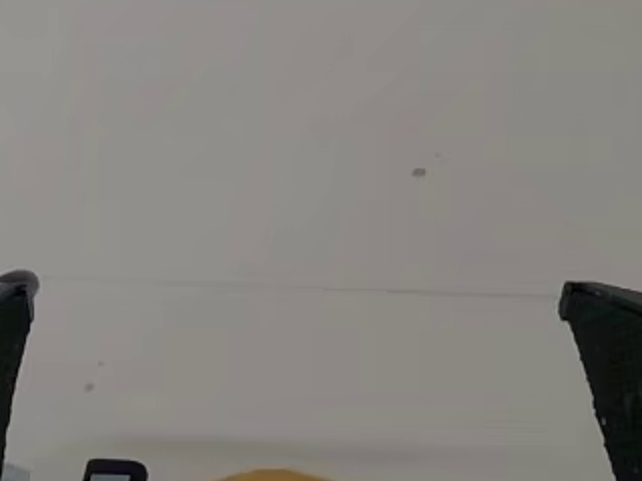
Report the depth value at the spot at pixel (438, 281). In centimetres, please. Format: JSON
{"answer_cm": 30.9}
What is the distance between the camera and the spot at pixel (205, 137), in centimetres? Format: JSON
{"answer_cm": 39.1}
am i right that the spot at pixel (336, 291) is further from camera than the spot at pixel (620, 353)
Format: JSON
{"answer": true}
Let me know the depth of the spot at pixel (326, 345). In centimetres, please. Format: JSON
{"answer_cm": 29.4}
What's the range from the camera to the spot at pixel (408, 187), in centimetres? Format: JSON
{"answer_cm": 34.7}
